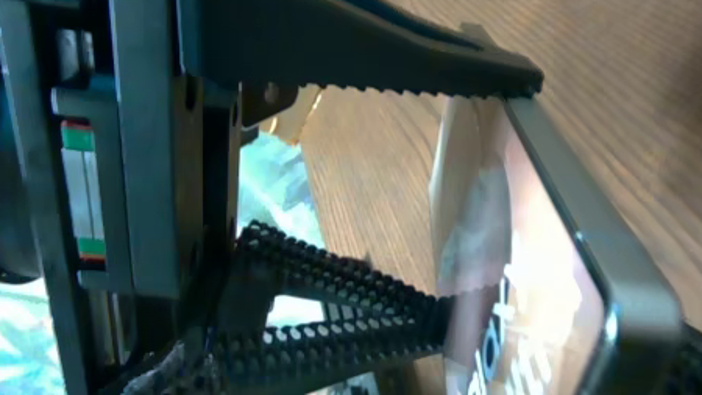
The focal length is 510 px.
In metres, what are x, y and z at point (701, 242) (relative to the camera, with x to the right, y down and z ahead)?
(0.156, 0.020, 0.211)

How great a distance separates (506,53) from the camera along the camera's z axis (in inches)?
4.15

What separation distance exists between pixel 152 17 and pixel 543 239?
6.7 cm

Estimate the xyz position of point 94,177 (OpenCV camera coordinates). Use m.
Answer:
(-0.044, -0.004, 0.092)

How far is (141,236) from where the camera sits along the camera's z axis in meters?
0.098

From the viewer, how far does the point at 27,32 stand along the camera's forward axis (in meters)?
0.080

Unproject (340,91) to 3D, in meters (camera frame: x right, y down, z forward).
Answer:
(-0.012, -0.144, 0.687)

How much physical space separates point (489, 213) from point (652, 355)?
57 mm

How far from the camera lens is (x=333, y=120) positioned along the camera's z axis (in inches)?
26.76

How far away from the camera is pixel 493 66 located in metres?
0.099

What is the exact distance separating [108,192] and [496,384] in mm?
78

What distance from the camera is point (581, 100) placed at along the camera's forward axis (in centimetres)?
29.6

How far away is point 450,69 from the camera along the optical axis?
0.096 metres

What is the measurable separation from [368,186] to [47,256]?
0.433 meters

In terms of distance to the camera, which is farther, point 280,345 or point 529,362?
point 280,345

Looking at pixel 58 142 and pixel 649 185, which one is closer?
pixel 58 142

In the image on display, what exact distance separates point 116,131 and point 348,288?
0.093 m

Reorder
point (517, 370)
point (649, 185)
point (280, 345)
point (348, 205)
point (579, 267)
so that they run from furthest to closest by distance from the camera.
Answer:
point (348, 205), point (649, 185), point (280, 345), point (517, 370), point (579, 267)

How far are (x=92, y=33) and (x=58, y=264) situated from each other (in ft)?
0.147

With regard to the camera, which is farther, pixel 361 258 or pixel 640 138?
pixel 361 258

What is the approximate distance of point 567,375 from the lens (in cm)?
6.2

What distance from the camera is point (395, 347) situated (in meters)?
0.145

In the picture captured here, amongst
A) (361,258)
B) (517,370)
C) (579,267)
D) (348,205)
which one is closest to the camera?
(579,267)
